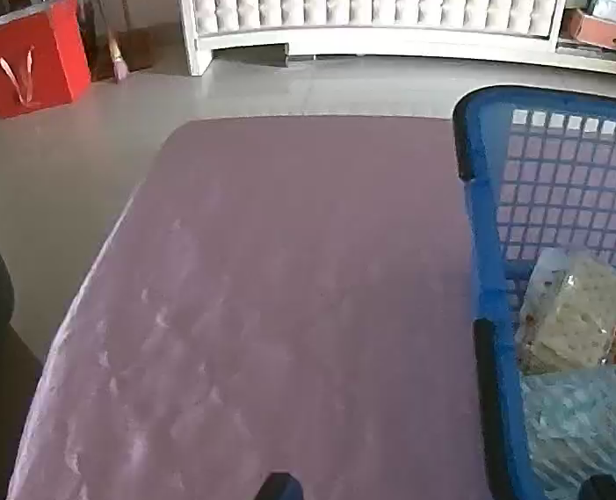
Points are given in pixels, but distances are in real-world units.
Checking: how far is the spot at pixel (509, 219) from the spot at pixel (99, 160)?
The spot at pixel (99, 160) lies at a distance from the spot at pixel (509, 219) of about 125.3 centimetres.
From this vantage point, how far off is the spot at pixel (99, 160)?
From where the picture was taken, the spot at pixel (99, 160) is about 134.5 centimetres away.
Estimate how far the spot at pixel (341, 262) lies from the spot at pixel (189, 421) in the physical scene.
The vector from the spot at pixel (189, 421) to the spot at pixel (341, 262) has a length of 14.3 centimetres.
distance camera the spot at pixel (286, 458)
From where the picture was taken, the spot at pixel (286, 458) is about 25.9 centimetres away.
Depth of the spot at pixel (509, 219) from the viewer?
From the lens, the spot at pixel (509, 219) is about 31.7 centimetres away.
